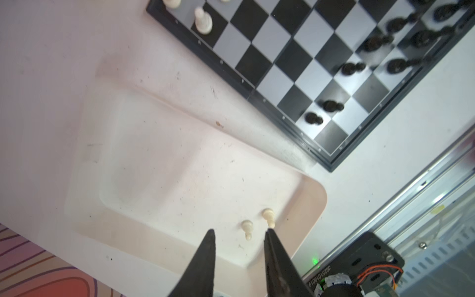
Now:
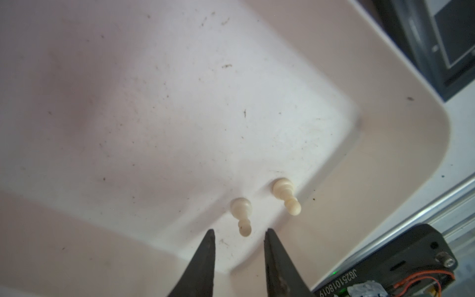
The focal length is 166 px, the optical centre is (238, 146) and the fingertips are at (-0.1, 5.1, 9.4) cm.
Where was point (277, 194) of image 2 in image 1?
[265, 217]
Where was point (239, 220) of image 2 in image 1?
[245, 232]
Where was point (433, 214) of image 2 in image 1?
[373, 225]
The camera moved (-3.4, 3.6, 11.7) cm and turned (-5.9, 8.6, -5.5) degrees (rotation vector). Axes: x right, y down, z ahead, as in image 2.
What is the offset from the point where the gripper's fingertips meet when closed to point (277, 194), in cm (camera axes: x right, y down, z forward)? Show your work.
Same point in image 1: (265, 217)
Lens distortion: small
Without the rotation = (265, 217) rotated by (5.9, -8.6, 5.5) degrees = (234, 198)
Disparity in x = 234 − 277 = -43 px
Pixels from centre = 234 − 238 = -4 px
Depth = (focal length × move right − pixels from centre × move ahead) / disparity = (166 × (-3.4) − (-4) × 11.7) / (-43) = (-564.4 − (-46.8)) / (-43) = -517.6 / (-43) = 12.0 cm
Right of the camera ≈ 2.8 cm
Down from the camera ≈ 3.2 cm
From the fingertips = (right, down, depth) − fingertips = (2.8, 3.2, 12.0) − (-0.1, 5.1, 9.4) = (2.9, -1.9, 2.6) cm
Between the fingers? no
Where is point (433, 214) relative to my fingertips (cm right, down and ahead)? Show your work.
Same point in image 1: (373, 225)
Lens distortion: small
Without the rotation = (373, 225) rotated by (5.9, -8.6, 5.5) degrees = (325, 208)
Disparity in x = 325 − 433 = -108 px
Pixels from centre = 325 − 238 = 87 px
Depth = (focal length × move right − pixels from centre × move ahead) / disparity = (166 × (-3.4) − 87 × 11.7) / (-108) = (-564.4 − 1017.9) / (-108) = -1582.3 / (-108) = 14.7 cm
Right of the camera ≈ 17.2 cm
Down from the camera ≈ 5.6 cm
From the fingertips = (right, down, depth) − fingertips = (17.2, 5.6, 14.7) − (-0.1, 5.1, 9.4) = (17.3, 0.5, 5.3) cm
Between the fingers? no
